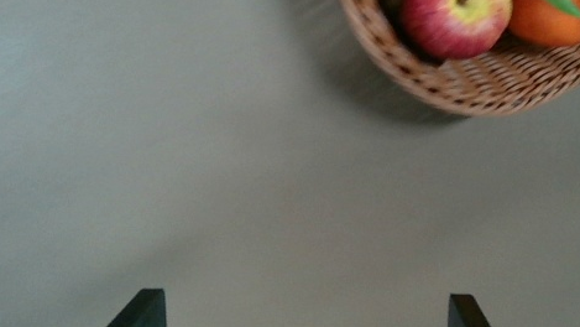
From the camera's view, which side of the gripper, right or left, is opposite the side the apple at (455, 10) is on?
left

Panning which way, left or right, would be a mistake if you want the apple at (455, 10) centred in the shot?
left

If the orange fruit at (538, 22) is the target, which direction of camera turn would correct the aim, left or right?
right

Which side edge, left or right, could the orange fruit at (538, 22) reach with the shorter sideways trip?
right

